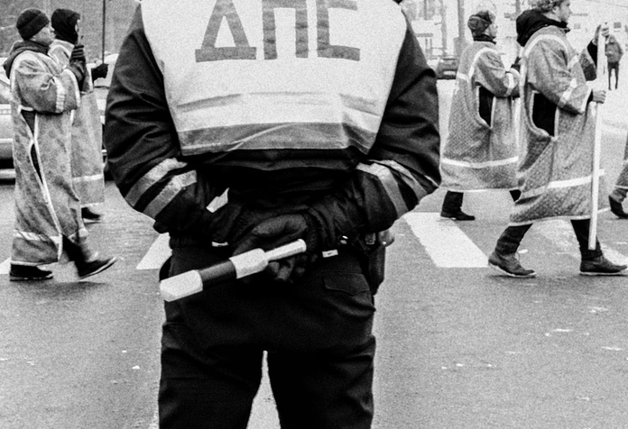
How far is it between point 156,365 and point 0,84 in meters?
13.3

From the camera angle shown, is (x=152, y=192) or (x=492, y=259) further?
(x=492, y=259)

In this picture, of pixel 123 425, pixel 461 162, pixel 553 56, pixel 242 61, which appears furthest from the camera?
pixel 461 162

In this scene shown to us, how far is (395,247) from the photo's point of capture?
12440mm

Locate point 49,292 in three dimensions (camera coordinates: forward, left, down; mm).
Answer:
(10126, 1695, 499)

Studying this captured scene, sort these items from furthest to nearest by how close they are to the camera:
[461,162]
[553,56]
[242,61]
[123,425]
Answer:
[461,162] > [553,56] > [123,425] > [242,61]

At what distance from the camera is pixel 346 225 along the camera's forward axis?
10.4ft

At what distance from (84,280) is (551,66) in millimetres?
3409

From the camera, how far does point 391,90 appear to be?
330cm

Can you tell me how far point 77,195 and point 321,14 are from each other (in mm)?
8442

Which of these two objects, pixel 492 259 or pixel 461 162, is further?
pixel 461 162

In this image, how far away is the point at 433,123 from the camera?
331 centimetres

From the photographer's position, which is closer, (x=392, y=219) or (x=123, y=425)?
(x=392, y=219)

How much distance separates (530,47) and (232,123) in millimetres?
7638

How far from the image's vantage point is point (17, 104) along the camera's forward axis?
10.8m

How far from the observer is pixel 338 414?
321 cm

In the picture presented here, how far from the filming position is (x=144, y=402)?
6.68 metres

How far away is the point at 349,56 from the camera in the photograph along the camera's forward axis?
3179 millimetres

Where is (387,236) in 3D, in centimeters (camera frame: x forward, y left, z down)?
(337, -16, 5)

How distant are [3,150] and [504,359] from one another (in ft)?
43.7

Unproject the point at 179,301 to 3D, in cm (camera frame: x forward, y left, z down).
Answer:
(317, 27, 17)

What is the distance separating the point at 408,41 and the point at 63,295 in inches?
274

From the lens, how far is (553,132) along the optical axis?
10.6 meters
